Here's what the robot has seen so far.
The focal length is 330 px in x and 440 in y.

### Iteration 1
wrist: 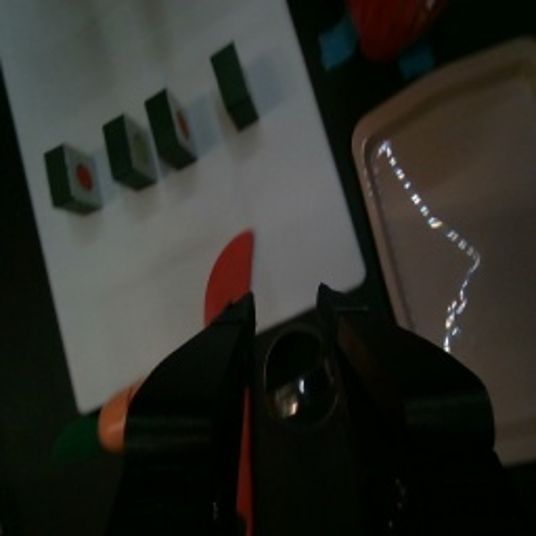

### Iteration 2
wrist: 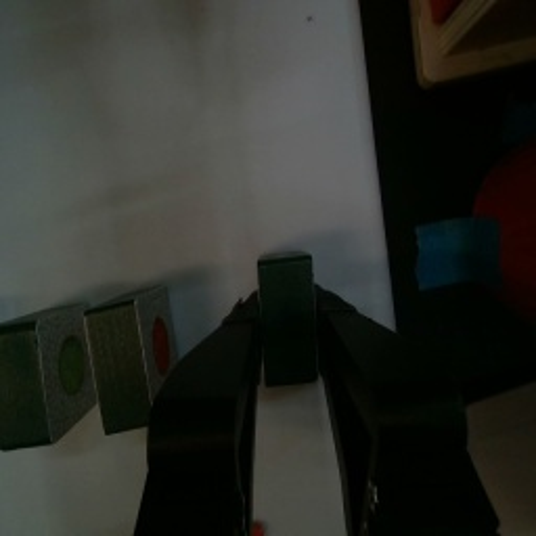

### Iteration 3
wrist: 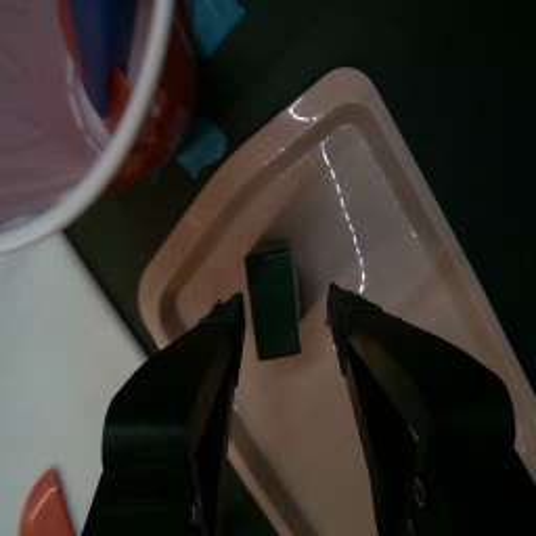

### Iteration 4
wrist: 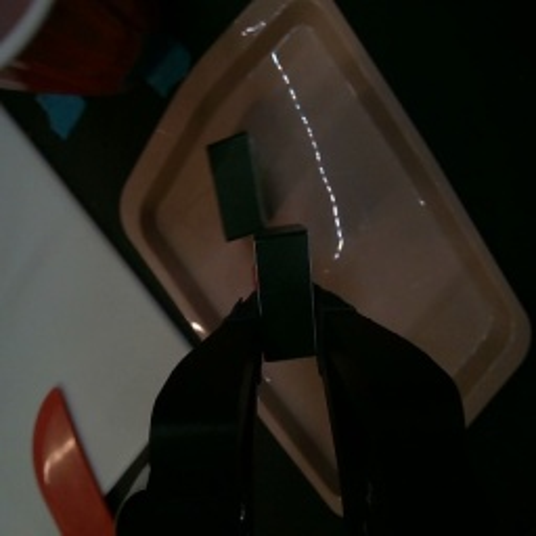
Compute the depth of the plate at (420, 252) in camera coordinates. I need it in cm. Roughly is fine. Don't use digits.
nineteen centimetres
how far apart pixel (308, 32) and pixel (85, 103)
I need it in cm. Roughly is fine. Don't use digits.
thirteen centimetres
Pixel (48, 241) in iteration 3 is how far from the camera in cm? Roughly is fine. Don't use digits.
twenty centimetres
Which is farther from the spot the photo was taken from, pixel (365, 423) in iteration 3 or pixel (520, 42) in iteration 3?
pixel (520, 42) in iteration 3
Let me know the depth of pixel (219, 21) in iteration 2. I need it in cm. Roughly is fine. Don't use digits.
fifteen centimetres
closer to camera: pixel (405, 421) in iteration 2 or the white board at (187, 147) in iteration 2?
pixel (405, 421) in iteration 2
